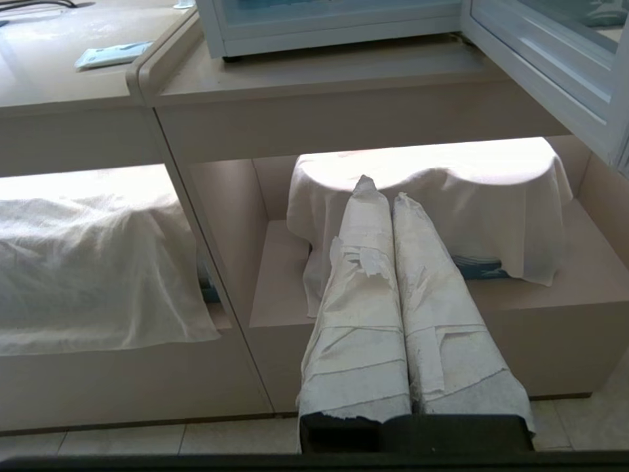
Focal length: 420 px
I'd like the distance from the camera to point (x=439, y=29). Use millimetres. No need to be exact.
579
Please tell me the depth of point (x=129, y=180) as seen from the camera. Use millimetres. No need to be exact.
933
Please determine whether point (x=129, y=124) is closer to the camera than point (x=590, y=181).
Yes
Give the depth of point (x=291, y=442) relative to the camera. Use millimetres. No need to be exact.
1093
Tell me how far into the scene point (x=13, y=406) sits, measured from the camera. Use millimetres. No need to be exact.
1104
